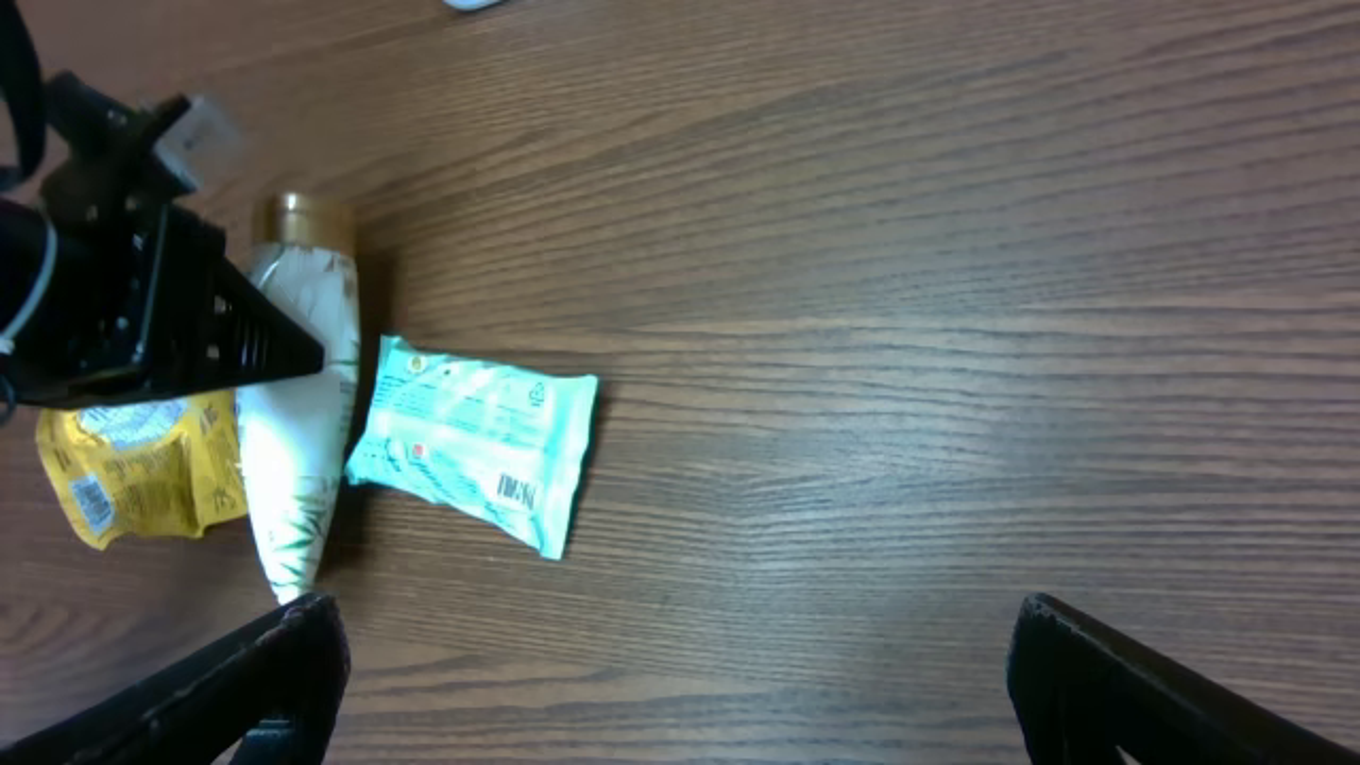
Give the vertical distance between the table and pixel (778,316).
0.0 inches

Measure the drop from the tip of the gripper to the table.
8.6 inches

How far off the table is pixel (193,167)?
4.9 inches

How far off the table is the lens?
12.3 inches

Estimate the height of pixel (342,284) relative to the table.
1.8 inches

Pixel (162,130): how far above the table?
5.5 inches

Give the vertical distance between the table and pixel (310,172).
0.0 inches

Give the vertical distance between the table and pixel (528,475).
0.8 inches

